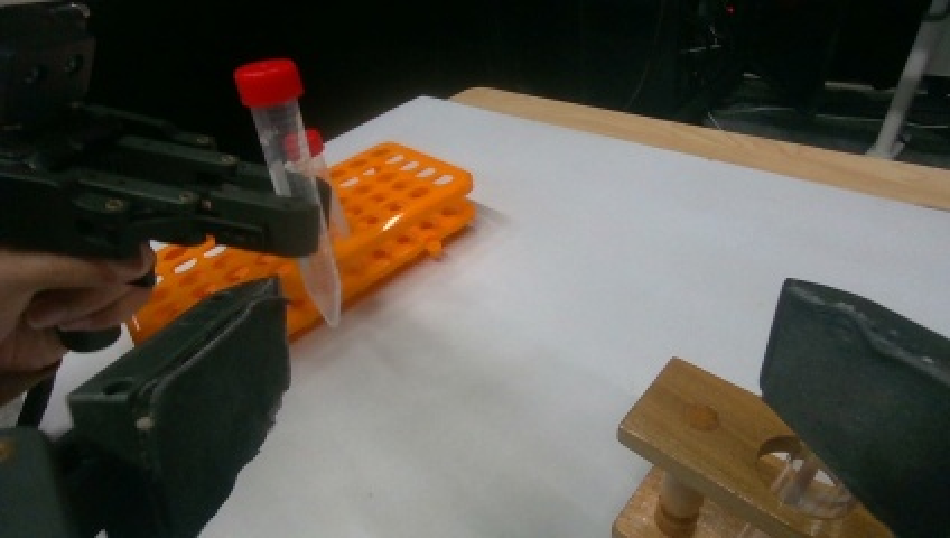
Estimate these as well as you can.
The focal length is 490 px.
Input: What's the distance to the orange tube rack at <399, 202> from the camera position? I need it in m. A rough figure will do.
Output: The orange tube rack at <399, 202> sits about 0.36 metres away.
